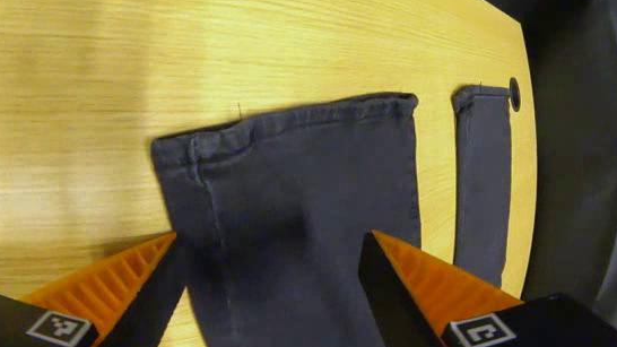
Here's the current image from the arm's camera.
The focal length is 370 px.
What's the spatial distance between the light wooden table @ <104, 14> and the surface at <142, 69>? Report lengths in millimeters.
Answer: 33 mm
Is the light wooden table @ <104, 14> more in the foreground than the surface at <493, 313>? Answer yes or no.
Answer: no
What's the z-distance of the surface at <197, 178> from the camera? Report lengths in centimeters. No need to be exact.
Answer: 15 cm
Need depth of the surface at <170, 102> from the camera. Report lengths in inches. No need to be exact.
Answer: 6 in
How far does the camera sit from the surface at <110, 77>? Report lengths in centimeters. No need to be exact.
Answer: 13 cm
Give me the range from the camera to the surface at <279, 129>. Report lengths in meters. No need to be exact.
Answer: 0.18 m
